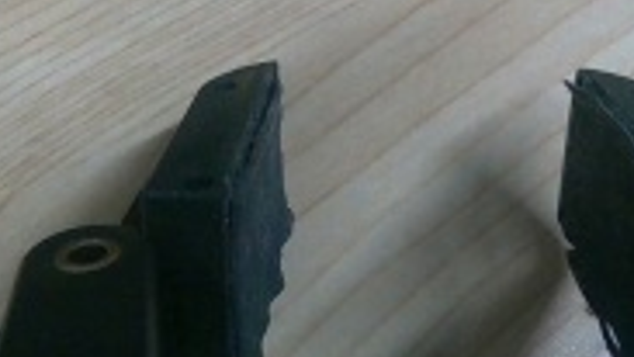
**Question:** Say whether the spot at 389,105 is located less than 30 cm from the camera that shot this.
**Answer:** yep

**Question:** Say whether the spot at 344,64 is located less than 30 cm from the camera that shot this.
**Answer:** yep

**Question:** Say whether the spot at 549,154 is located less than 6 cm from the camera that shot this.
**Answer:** nope

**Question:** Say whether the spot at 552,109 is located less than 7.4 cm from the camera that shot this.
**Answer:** nope

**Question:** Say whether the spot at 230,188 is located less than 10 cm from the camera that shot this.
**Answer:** yep

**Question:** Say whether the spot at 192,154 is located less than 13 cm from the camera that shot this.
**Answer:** yep

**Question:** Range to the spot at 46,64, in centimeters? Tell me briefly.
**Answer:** I'd say 11.8 cm.

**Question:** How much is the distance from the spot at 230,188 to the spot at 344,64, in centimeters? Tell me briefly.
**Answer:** I'd say 5.6 cm.

